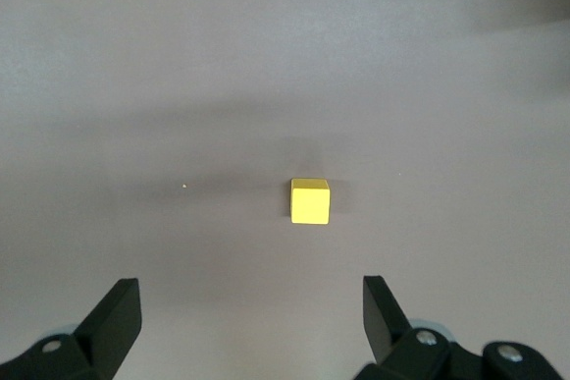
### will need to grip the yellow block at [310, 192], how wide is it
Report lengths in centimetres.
approximately 5.1 cm

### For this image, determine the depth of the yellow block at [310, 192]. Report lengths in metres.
approximately 0.509 m

